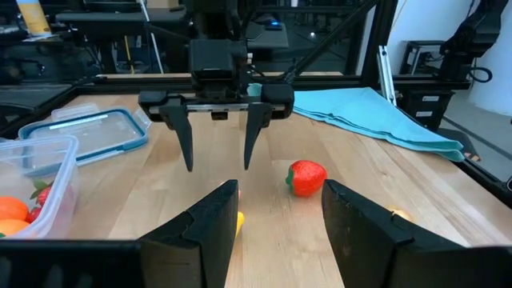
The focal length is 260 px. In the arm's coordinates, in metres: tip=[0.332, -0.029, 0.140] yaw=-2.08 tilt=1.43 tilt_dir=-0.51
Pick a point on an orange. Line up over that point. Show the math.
Orange: at (13, 207)
Where the gripper would land: below the picture
Offset right in the picture ≈ -0.247 m
Offset up in the picture ≈ 0.105 m
Picture right, in the arm's axes = (cos(yaw), sin(yaw)) = (cos(-2.08), sin(-2.08)) = (-0.487, -0.873)
Picture up, in the arm's axes = (-sin(yaw), cos(yaw)) = (0.873, -0.487)
Move = offset right × picture right + offset up × picture up = -0.247 × (-0.487, -0.873) + 0.105 × (0.873, -0.487) = (0.212, 0.164) m
Goal = tip + move = (0.332, -0.029) + (0.212, 0.164) = (0.544, 0.135) m
Distance to move = √(0.212² + 0.164²) = 0.268 m
Lined up to begin with (within 0.02 m)? 0.268 ≥ 0.02, so no
